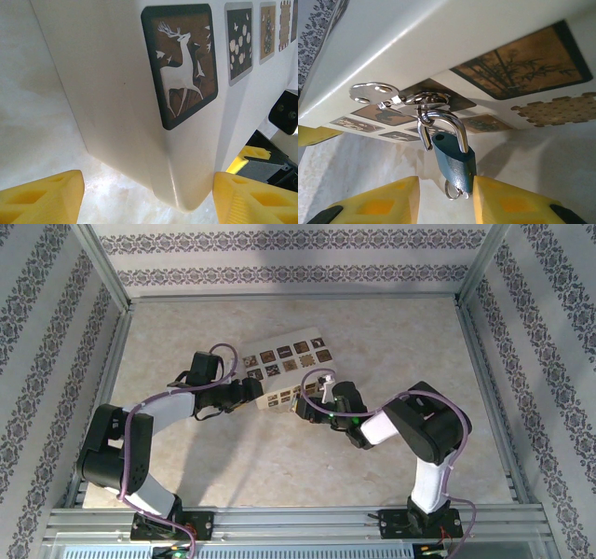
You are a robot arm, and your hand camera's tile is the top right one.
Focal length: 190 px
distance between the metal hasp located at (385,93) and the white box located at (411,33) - 35 mm
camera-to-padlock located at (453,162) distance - 88 mm
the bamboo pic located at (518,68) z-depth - 55 mm
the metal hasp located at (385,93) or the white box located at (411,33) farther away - the metal hasp
